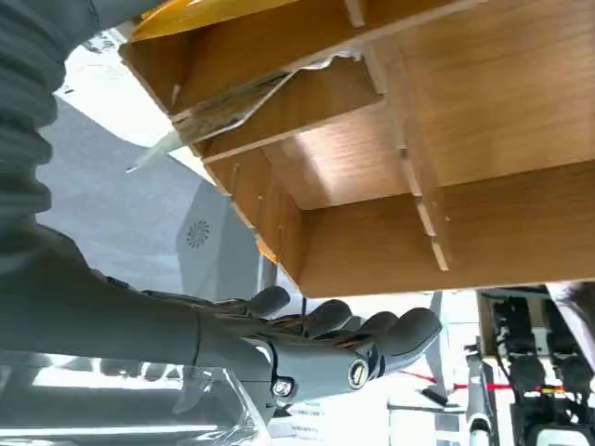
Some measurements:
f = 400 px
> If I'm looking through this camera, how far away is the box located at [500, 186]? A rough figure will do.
9 in
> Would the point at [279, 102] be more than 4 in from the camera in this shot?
yes
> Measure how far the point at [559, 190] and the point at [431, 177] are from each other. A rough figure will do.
3 in
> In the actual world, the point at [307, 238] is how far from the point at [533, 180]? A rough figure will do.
6 in
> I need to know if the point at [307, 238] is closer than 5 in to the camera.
no
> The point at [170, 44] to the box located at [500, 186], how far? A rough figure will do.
7 in
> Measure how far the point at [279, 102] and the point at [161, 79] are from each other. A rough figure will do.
2 in
